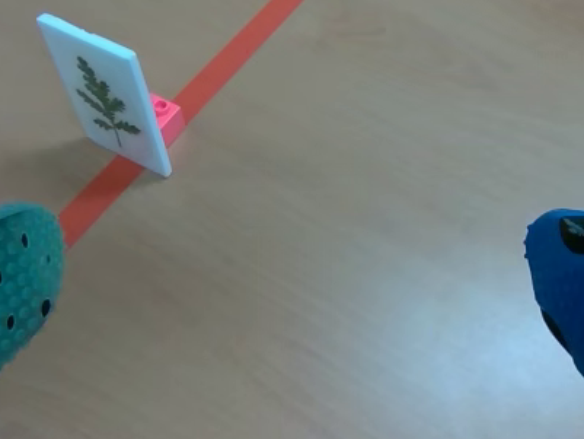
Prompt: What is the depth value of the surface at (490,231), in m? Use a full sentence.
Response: Seen from the camera, the surface at (490,231) lies at a depth of 0.335 m.

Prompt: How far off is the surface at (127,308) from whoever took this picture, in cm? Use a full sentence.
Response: From the viewpoint of this photo, the surface at (127,308) is 31.0 cm away.

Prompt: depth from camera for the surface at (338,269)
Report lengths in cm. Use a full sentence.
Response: Looking through the camera, the surface at (338,269) is about 32.2 cm away.

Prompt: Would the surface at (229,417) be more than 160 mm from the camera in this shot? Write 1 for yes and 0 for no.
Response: 1

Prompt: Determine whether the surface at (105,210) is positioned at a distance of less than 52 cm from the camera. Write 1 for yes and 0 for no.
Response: 1

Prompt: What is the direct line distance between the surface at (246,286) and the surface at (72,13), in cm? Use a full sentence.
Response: The vector from the surface at (246,286) to the surface at (72,13) has a length of 24.3 cm.

